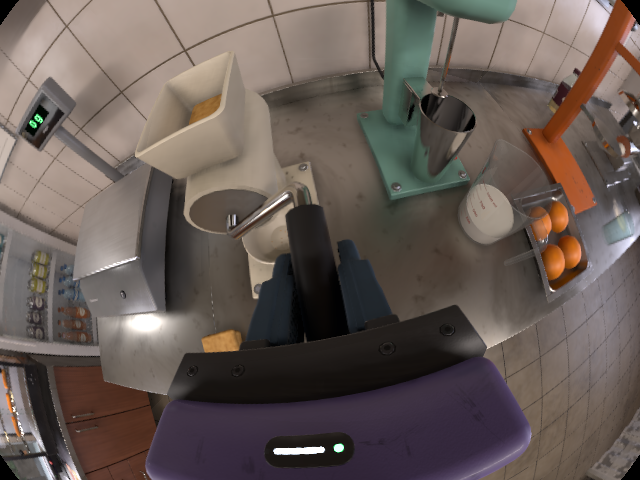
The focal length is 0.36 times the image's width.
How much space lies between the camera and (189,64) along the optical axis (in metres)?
0.354

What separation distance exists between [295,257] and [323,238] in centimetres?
1.8

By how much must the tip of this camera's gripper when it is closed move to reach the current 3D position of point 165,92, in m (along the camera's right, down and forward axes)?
(-0.147, -0.157, 0.003)

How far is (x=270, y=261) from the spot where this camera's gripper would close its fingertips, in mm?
197

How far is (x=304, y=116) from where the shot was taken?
0.497 m

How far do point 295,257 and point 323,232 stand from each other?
2.0 cm

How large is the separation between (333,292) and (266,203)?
0.080 m

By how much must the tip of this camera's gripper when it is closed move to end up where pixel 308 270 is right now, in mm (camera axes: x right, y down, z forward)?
(-5, -1, -37)

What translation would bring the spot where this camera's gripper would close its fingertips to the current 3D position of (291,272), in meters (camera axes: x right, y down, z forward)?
(-0.016, 0.002, -0.020)

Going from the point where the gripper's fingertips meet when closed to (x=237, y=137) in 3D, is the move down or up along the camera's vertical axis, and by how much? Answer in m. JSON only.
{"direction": "up", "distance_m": 0.090}

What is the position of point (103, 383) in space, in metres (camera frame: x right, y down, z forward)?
(-1.209, 0.801, 0.704)

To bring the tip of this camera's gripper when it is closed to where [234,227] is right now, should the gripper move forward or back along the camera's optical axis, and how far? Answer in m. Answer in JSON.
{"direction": "forward", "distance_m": 0.030}

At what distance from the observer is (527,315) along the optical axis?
289mm

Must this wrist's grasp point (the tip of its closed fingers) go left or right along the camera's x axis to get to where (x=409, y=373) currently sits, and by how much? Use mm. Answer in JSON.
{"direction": "right", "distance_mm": 22}

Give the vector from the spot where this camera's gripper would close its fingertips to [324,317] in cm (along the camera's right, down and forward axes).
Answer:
(0.3, 2.0, -4.6)

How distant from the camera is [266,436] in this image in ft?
0.124

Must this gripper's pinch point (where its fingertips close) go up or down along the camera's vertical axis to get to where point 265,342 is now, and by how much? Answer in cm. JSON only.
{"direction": "down", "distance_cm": 2.1}

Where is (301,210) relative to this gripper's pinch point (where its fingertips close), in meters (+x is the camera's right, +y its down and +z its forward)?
(-0.009, -0.033, -0.027)

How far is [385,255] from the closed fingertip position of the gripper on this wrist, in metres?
0.241

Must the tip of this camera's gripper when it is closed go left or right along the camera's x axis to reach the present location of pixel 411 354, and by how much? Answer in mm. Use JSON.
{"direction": "right", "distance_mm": 24}
